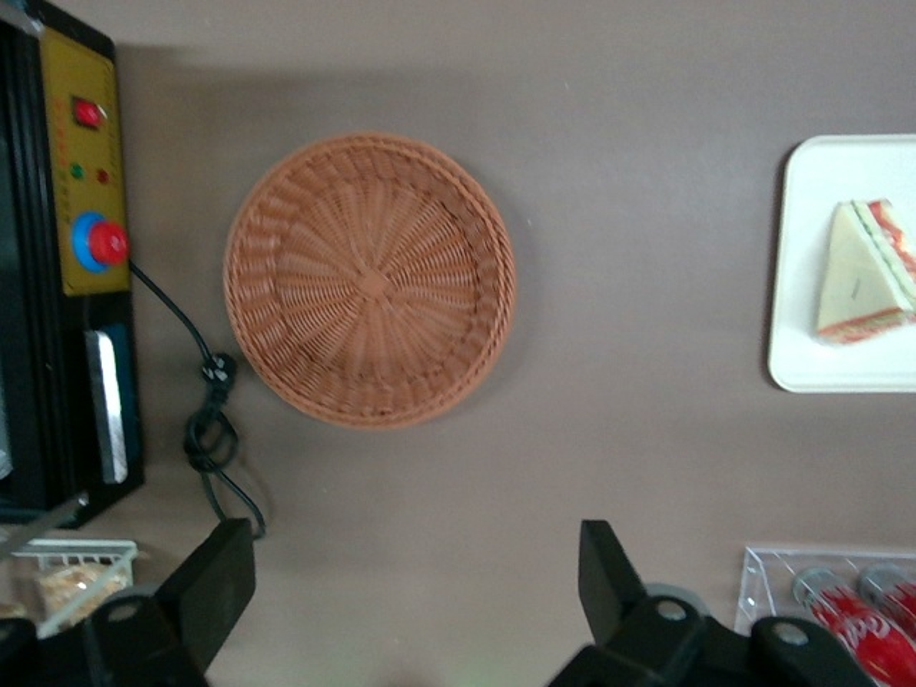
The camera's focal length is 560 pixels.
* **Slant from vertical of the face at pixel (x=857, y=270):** 2°
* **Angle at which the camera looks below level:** 80°
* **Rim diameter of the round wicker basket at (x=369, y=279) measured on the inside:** 27.2 cm
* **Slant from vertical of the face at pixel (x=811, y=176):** 89°
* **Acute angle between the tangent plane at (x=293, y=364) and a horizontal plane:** 55°
